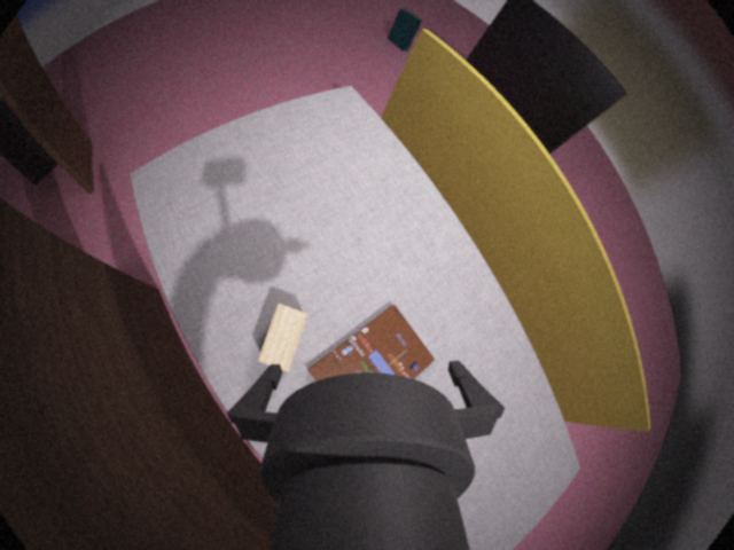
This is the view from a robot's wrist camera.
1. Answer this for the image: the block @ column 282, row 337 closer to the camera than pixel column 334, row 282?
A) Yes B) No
A
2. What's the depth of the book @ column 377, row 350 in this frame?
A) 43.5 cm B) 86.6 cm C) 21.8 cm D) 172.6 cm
A
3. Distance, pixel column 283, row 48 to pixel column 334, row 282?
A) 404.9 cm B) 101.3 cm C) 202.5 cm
C
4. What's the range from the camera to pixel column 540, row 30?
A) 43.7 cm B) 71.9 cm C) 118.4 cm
B
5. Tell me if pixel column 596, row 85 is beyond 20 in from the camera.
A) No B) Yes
B
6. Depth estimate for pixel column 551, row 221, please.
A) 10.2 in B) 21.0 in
B
